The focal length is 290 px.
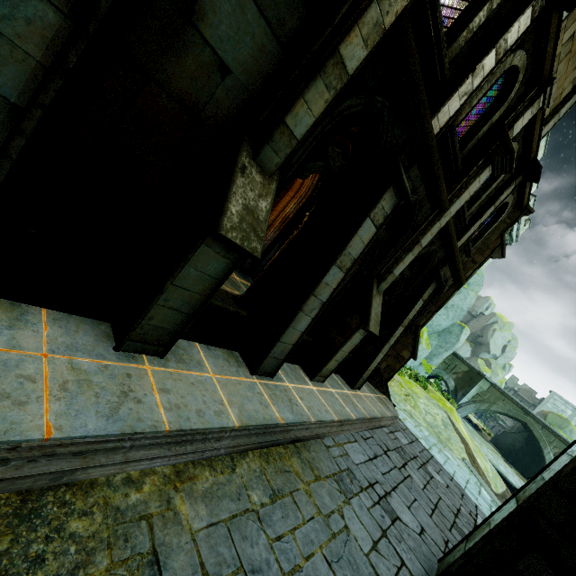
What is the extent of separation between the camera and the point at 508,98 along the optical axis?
6.54 metres

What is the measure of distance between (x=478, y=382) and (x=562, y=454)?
29031mm

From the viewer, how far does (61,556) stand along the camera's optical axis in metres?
2.05

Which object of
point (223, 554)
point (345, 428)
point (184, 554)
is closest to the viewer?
point (184, 554)

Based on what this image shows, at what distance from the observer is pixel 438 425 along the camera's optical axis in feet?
51.2

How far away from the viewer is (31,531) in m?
2.04

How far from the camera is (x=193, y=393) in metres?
3.94

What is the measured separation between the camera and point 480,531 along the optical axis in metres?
4.93

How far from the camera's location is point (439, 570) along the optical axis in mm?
4910

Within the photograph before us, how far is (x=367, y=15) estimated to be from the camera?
3342 mm

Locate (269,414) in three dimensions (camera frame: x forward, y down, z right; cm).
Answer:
(484, 212, -31)

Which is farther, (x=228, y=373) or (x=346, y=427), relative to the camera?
(x=346, y=427)

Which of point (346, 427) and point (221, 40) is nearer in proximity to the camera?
point (221, 40)

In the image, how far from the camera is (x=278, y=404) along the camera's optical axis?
5316 millimetres

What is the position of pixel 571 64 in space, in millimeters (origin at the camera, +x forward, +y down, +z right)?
(9312, -7232, 9182)

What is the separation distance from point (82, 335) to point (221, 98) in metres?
3.20

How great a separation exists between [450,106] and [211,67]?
183 inches

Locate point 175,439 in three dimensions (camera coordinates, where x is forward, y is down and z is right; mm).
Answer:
(3293, 1734, -1291)

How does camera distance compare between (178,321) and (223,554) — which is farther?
(178,321)

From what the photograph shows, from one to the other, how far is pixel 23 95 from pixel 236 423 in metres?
4.02

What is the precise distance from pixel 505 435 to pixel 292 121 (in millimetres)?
38257

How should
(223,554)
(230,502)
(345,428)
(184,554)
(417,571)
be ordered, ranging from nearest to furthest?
(184,554) < (223,554) < (230,502) < (417,571) < (345,428)

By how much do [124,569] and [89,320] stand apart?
2628 mm
